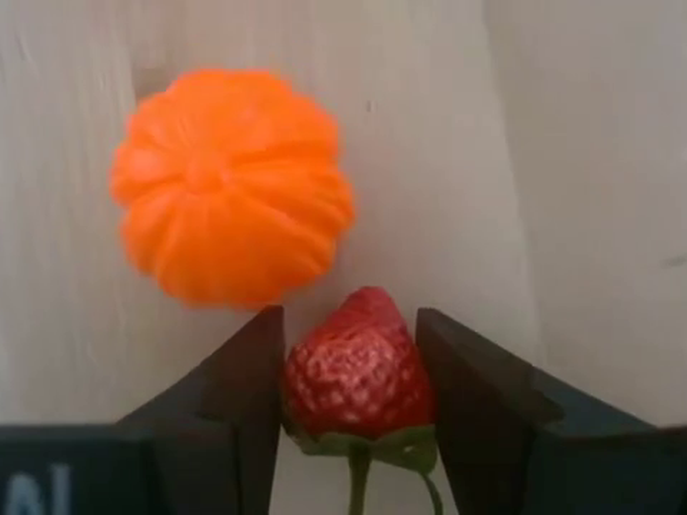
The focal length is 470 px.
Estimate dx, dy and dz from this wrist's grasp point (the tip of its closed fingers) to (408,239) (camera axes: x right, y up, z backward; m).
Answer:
(0.013, 0.022, -0.011)

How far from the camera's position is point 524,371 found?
73 millimetres

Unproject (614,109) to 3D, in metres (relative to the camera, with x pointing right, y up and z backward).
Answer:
(0.069, 0.038, -0.122)

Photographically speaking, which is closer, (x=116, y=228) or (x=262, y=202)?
(x=262, y=202)

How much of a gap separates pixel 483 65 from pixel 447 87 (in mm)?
11

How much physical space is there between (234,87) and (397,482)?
10.1 centimetres

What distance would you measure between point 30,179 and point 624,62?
0.524 ft

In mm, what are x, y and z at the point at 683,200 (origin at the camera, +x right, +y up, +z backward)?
(85, 14, -121)

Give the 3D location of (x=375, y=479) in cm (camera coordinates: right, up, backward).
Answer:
(0.8, -5.6, -11.7)

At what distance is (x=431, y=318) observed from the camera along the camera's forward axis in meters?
0.099

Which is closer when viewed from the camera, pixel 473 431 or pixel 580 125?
pixel 473 431

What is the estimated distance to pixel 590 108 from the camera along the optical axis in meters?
0.122

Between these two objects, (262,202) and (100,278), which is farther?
(100,278)

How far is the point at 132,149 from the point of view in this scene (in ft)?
0.298

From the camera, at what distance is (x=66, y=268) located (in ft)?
0.391

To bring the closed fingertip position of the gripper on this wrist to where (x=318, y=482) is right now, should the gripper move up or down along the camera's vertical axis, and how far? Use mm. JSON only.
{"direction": "down", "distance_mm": 39}

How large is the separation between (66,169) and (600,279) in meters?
0.142

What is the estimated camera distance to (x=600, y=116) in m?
0.122

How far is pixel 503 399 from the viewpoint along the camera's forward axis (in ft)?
0.225

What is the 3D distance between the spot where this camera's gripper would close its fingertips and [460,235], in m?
0.036

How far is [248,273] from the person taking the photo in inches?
3.49

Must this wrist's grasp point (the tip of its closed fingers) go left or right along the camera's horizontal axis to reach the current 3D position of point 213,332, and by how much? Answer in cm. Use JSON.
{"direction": "left", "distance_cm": 3.7}

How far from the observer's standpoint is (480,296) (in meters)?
0.120

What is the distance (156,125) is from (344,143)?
49 millimetres

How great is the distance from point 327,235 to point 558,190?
67mm
